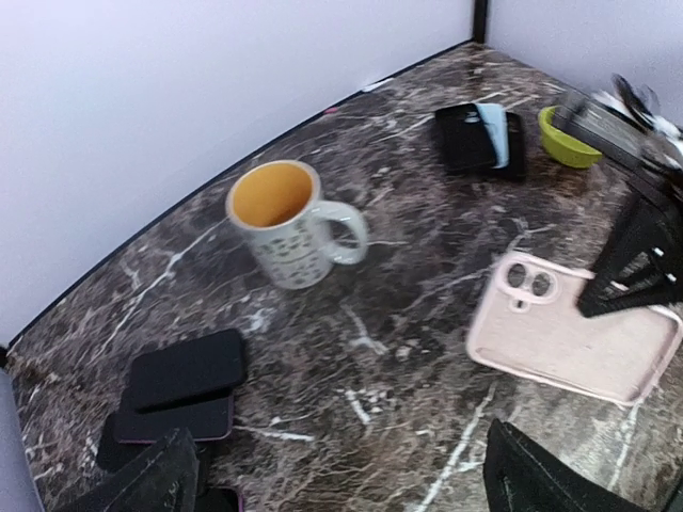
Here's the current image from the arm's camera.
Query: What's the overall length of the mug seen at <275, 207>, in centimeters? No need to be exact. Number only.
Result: 13
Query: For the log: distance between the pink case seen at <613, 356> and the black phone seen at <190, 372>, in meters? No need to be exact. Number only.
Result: 0.39
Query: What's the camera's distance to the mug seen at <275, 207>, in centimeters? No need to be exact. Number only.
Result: 39
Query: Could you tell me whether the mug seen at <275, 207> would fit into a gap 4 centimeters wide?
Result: No.
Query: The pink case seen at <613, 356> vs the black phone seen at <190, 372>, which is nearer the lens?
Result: pink case
